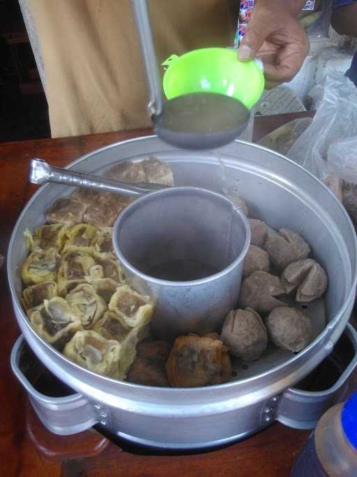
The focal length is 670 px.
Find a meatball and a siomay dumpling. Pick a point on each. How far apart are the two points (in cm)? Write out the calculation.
Meatball: at (245, 334), depth ≈ 68.6 cm
Siomay dumpling: at (95, 353), depth ≈ 65.9 cm
Gap across the image ≈ 15.1 cm
Depth gap = 68.6 − 65.9 = 2.7 cm
Straight-line distance = √(gap across the image² + depth gap²) = √(15.1² + 2.7²) = 15.3 cm
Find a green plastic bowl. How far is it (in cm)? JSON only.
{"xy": [213, 75], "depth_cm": 71.6}
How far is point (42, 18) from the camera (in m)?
0.900
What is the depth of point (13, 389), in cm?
70.0
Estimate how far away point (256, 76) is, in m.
0.717
